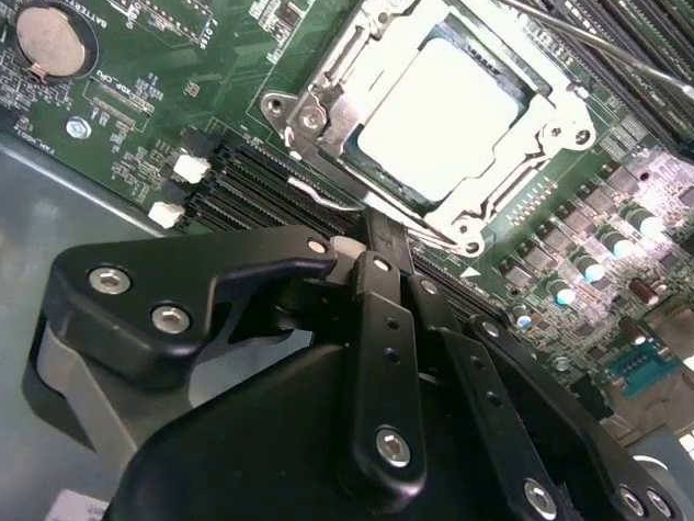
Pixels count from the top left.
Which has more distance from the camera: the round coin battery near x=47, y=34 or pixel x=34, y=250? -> pixel x=34, y=250
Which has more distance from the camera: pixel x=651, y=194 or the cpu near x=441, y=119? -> pixel x=651, y=194
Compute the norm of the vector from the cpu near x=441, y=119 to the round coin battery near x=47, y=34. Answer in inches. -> 5.0 inches
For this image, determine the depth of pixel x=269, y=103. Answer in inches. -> 5.9 inches
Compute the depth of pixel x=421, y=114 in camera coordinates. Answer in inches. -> 5.7 inches
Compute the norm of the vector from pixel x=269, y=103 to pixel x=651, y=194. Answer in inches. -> 5.9 inches
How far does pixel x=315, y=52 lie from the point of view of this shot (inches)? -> 5.6 inches
